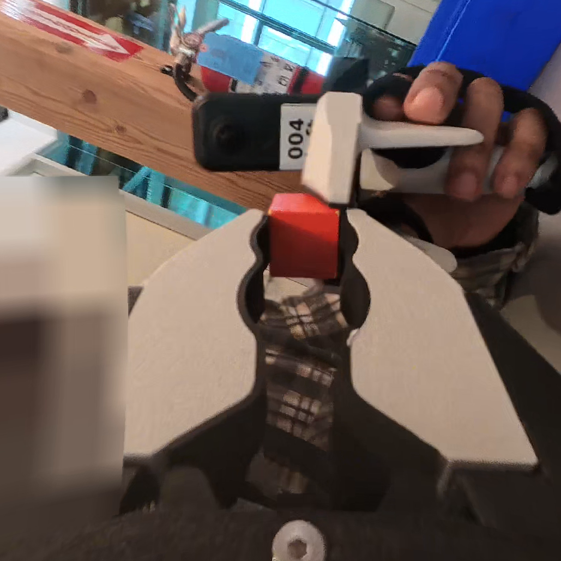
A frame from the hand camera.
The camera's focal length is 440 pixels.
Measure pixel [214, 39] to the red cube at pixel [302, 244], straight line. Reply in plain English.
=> Straight-line distance, pixel [214, 39] to the red cube at pixel [302, 244]: 755 mm.
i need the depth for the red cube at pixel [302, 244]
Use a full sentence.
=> The depth at the red cube at pixel [302, 244] is 126 mm.
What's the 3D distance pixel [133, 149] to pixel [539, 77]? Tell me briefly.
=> The distance from pixel [133, 149] to pixel [539, 77] is 730 mm.
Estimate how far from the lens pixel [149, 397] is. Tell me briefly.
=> The distance between the lens and pixel [149, 397] is 73 mm.
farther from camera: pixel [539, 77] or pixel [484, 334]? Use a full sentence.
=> Ranking pixel [539, 77] and pixel [484, 334] by depth, the farther comes out as pixel [539, 77].
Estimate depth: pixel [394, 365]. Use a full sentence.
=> As far as I can tell, pixel [394, 365] is 77 mm from the camera.
